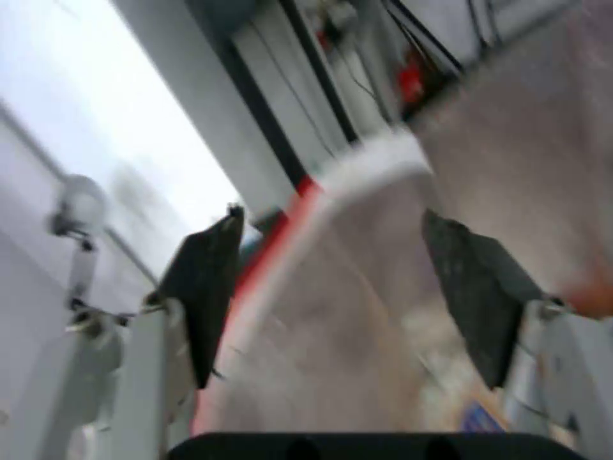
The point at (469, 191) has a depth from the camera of 24.2 centimetres.
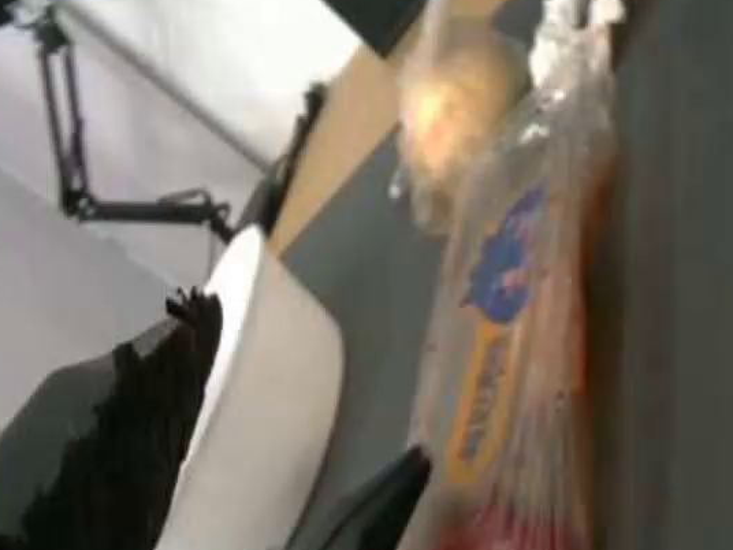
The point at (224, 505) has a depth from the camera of 45.1 centimetres.
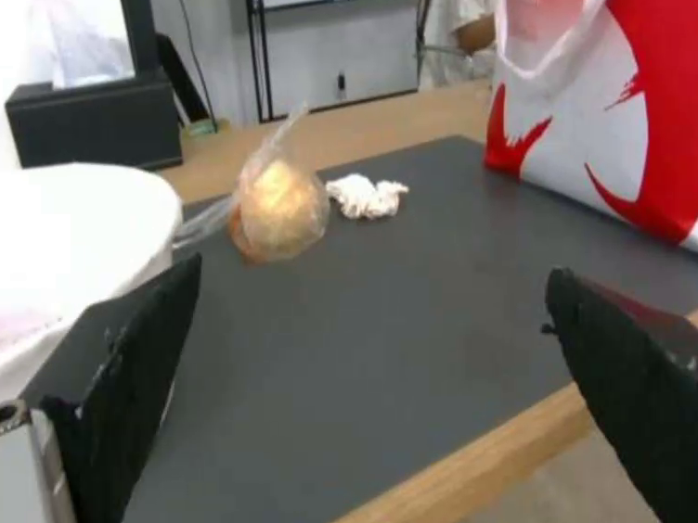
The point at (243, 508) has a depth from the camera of 22.5 centimetres.
